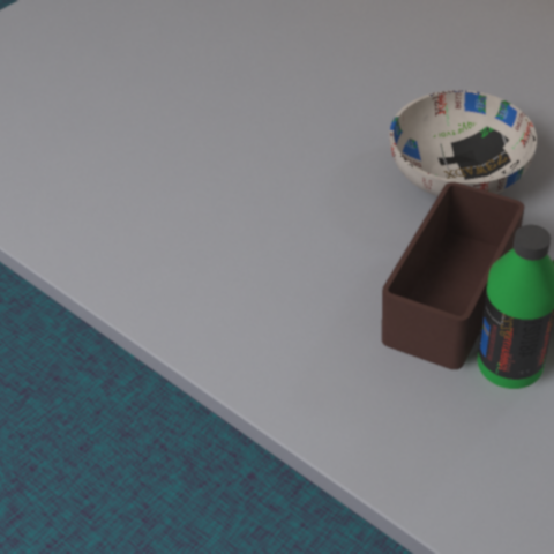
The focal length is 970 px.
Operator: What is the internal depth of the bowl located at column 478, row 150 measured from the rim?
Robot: 0.06 m
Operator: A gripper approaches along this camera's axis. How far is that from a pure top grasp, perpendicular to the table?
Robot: 43 degrees
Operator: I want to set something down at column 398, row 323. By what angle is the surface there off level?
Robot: 90 degrees
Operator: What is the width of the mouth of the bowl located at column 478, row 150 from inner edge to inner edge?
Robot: 0.16 m
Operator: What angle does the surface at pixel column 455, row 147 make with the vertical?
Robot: 60 degrees
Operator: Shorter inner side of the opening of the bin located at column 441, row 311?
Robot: 0.08 m
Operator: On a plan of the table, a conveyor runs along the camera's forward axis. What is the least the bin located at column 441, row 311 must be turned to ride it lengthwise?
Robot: 32 degrees
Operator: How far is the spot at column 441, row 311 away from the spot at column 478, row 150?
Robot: 0.32 m
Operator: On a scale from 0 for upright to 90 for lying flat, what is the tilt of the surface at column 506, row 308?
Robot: 0 degrees
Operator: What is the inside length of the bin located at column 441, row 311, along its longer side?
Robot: 0.17 m
